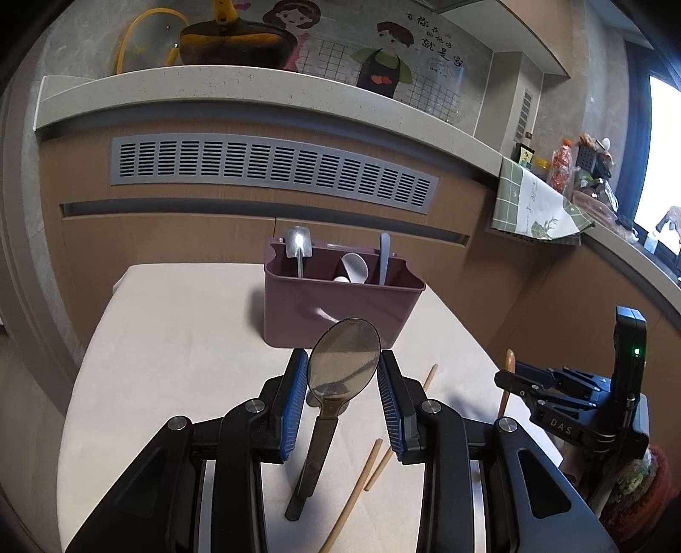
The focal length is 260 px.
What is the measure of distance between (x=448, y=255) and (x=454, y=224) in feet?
0.25

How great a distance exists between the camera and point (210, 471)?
6.96 inches

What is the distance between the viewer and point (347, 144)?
1.245 ft

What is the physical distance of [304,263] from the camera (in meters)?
0.33

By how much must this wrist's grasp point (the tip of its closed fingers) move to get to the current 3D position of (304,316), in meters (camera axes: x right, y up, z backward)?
(-0.040, 0.003, -0.157)

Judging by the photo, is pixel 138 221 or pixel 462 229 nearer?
pixel 138 221

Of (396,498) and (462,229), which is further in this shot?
(462,229)

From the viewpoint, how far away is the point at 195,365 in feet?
0.82

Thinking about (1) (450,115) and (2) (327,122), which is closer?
(2) (327,122)

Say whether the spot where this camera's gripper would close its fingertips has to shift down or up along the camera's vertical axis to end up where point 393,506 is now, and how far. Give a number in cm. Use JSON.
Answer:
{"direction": "down", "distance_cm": 16.2}

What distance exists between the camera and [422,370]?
331 millimetres

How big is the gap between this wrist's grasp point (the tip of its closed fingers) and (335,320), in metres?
0.17

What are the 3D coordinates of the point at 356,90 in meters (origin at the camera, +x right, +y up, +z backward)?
(0.022, 0.292, -0.308)

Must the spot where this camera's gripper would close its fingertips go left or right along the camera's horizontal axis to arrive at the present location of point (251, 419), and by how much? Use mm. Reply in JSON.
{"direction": "left", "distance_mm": 28}

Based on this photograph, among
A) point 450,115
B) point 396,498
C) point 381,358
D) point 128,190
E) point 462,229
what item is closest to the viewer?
point 381,358

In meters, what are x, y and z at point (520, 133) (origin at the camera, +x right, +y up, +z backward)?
(0.811, 0.700, -0.823)

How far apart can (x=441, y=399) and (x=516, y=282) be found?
0.67 meters

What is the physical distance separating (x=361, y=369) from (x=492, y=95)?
1358mm

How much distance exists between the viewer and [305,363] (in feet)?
0.38

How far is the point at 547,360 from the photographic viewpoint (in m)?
0.66

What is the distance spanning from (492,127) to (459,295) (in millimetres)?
849

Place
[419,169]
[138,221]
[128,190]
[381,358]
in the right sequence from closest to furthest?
1. [381,358]
2. [128,190]
3. [138,221]
4. [419,169]

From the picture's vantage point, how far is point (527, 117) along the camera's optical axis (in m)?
0.78

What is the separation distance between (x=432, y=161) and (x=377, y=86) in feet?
2.05

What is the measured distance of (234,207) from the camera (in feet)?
1.28

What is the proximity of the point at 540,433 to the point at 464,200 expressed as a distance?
1.559 ft

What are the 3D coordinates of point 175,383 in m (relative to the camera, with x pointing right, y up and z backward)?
(-0.175, -0.101, -0.222)
